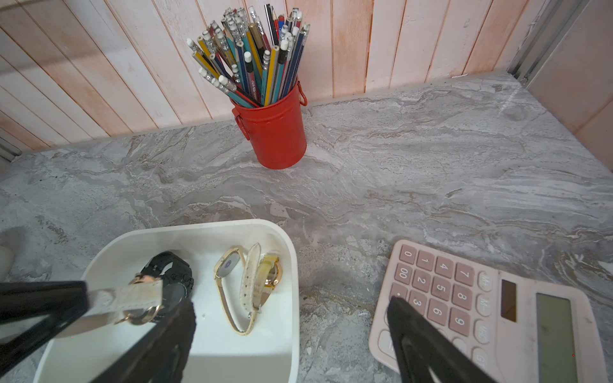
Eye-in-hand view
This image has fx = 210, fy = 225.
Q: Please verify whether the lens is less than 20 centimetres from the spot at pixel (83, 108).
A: No.
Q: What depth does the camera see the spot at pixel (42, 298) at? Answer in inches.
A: 4.8 inches.
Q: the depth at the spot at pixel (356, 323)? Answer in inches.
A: 8.9 inches.
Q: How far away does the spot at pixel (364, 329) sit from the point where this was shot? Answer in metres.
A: 0.223 metres.
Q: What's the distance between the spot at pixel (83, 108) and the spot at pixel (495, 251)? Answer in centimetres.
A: 78.5 centimetres.
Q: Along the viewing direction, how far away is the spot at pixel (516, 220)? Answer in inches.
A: 10.0 inches.
